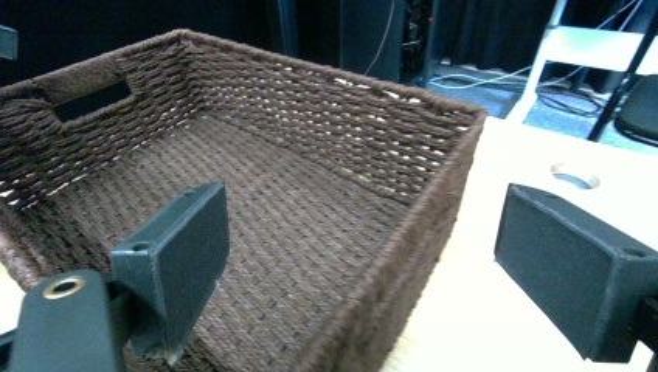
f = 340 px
900mm — is the point at (595, 79) closer than that to the camera? -> No
From where this photo was taken, how far away is the point at (261, 239)? No need to be exact. -> Around 309mm
Find the distance between the point at (536, 123) and the camera. No need to be exact. -> Around 1613mm
Please tell me the depth of the point at (255, 140) as seen from the camera. No need to be exact. -> Around 433mm
How much distance separates the camera from the point at (449, 37)? No need to be exact. -> Around 2030mm
Which is more close to camera, the point at (104, 247) or the point at (635, 182)? -> The point at (104, 247)
Please estimate how far the point at (261, 239) lies from the point at (255, 140). No need to be exact. -> Around 167mm
